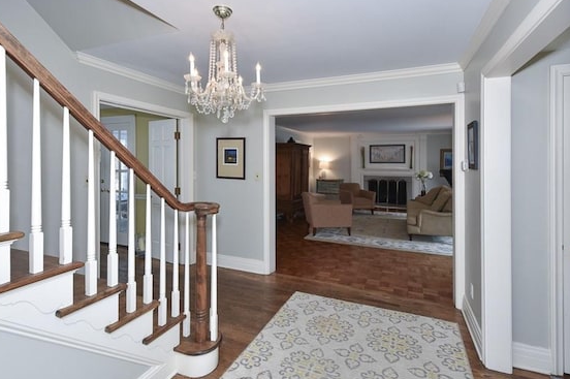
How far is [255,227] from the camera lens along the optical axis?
389 cm

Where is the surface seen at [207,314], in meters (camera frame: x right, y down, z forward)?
(-0.53, 0.85, 2.05)

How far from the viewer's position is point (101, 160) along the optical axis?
4923 millimetres

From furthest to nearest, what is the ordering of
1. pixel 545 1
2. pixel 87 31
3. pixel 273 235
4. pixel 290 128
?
pixel 290 128, pixel 273 235, pixel 87 31, pixel 545 1

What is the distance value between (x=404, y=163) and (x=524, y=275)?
23.9ft

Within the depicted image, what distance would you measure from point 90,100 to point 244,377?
2.76 metres

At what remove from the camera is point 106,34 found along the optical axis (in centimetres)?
249

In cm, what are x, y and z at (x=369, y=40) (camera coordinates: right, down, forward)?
(68, -120, 243)

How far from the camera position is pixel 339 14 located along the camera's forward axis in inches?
80.2

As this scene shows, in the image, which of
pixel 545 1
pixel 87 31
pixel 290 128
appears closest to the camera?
pixel 545 1

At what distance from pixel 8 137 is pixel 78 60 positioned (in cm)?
101

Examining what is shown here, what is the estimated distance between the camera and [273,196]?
12.9 ft

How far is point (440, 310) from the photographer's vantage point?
2.92 metres

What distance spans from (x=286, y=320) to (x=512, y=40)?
252 cm

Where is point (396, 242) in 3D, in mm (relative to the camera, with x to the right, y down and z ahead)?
(2002, 951, 5477)

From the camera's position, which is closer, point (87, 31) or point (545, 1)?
point (545, 1)

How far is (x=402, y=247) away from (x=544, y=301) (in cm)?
310

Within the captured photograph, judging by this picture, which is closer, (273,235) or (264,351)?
(264,351)

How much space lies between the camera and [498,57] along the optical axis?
71.1 inches

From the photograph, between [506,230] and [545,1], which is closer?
[545,1]

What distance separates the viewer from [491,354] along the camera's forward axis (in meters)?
2.07

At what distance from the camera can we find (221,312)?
2.83 meters

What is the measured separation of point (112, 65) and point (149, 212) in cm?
202
